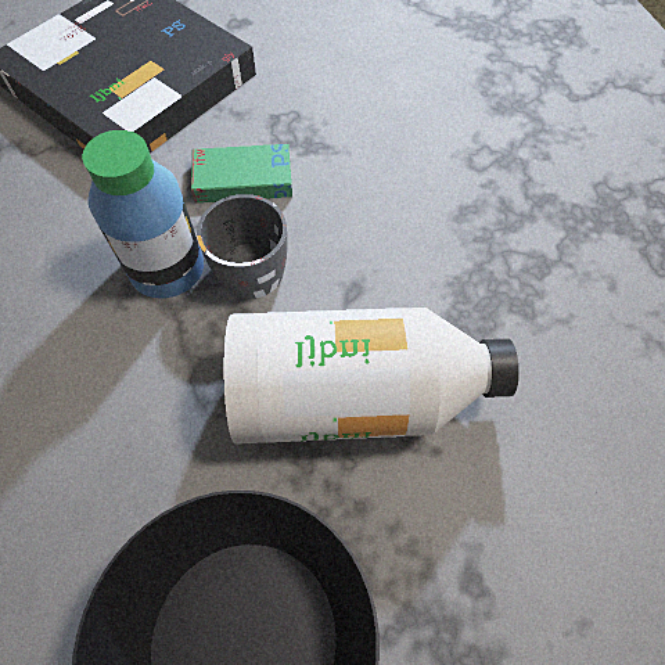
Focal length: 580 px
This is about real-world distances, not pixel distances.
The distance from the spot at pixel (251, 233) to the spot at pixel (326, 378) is 5.4 inches.
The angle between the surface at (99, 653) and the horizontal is 75 degrees.
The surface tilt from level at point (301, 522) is 75 degrees.
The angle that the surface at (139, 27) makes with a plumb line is 90 degrees.
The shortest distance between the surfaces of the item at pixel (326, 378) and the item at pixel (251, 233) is 1.1 inches.
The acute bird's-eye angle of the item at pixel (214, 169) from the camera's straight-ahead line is 84 degrees.
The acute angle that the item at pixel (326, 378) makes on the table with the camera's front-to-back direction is 87 degrees.
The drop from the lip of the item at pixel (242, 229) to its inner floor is 1.5 inches.
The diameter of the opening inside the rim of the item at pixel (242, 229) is 1.8 inches.
